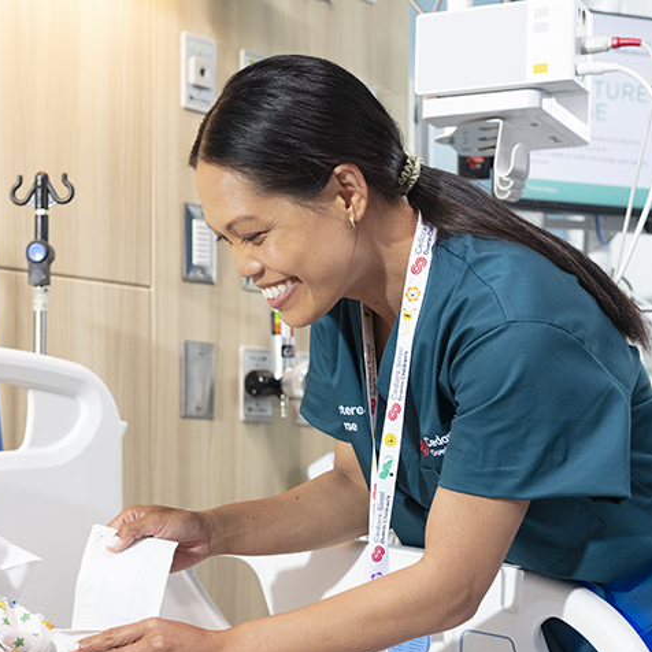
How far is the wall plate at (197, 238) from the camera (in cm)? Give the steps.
Endpoints: (200, 205), (198, 282)
Real size ≈ 16.0 cm
Size in the image = √((200 - 198)² + (282 - 205)²) = 77 px
Focal length ≈ 1110 px
Depth = focal length × real size / size in the image = 1110 × 16.0 / 77 = 230.6 cm
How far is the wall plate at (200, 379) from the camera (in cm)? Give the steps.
Endpoints: (199, 341), (197, 418)
Real size ≈ 15.9 cm
Size in the image = √((199 - 197)² + (418 - 341)²) = 77 px
Depth = focal length × real size / size in the image = 1110 × 15.9 / 77 = 229.2 cm
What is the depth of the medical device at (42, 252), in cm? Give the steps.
Endpoints: (65, 174), (34, 352)
Real size ≈ 31.1 cm
Size in the image = √((65 - 34)² + (352 - 174)²) = 181 px
Depth = focal length × real size / size in the image = 1110 × 31.1 / 181 = 190.7 cm
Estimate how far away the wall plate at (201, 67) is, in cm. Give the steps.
Endpoints: (199, 35), (199, 112)
Real size ≈ 15.9 cm
Size in the image = 112 - 35 = 77 px
Depth = focal length × real size / size in the image = 1110 × 15.9 / 77 = 229.2 cm
